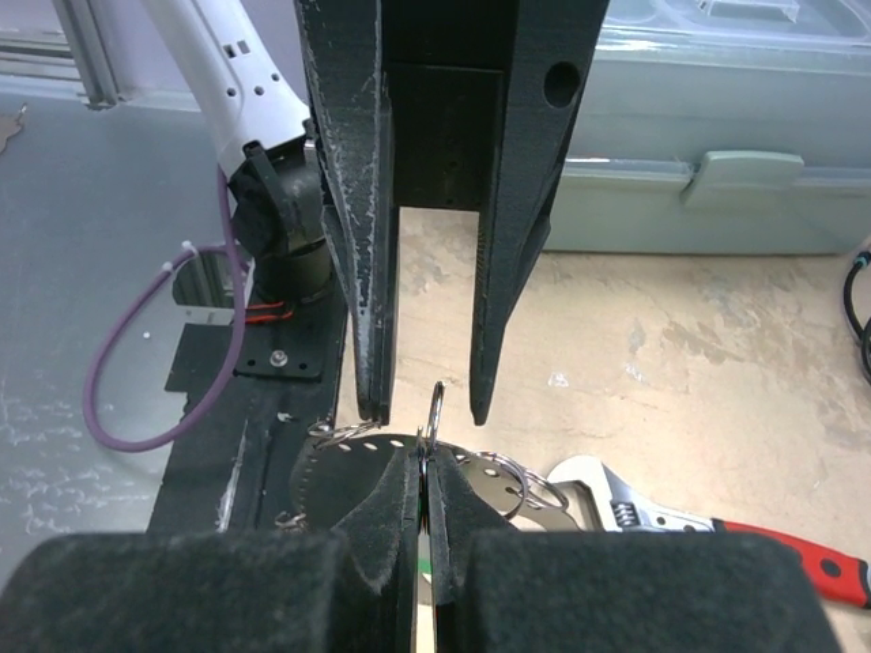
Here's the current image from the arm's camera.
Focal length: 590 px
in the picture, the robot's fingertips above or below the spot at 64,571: above
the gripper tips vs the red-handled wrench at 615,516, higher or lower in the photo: higher
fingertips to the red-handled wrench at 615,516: 30.9 cm
